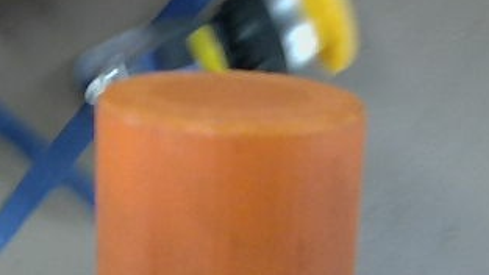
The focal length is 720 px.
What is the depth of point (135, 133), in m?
0.116
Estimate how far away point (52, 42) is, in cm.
22.6
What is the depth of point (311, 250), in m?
0.116
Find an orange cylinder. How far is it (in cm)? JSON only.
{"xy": [230, 171], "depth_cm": 11.0}
